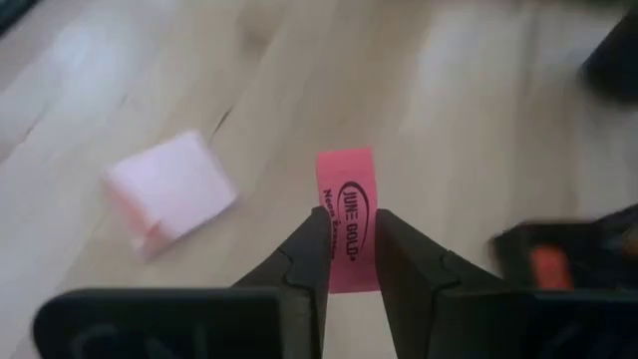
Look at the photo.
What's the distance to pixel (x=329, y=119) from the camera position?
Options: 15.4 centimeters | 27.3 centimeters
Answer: 27.3 centimeters
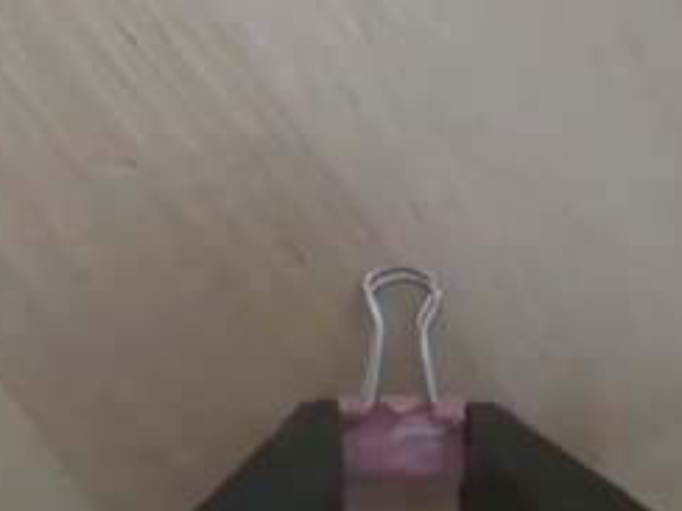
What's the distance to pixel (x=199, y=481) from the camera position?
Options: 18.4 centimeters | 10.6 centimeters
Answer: 10.6 centimeters
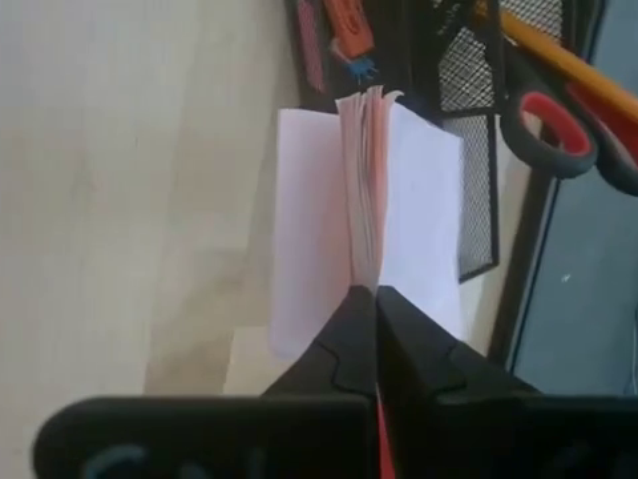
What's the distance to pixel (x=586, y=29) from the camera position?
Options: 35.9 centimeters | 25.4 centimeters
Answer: 35.9 centimeters
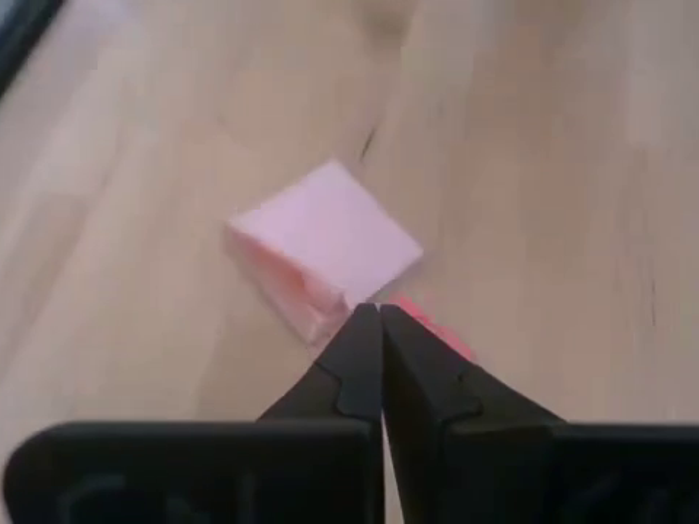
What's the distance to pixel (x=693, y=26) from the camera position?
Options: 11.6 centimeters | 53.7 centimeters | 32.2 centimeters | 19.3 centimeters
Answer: 32.2 centimeters
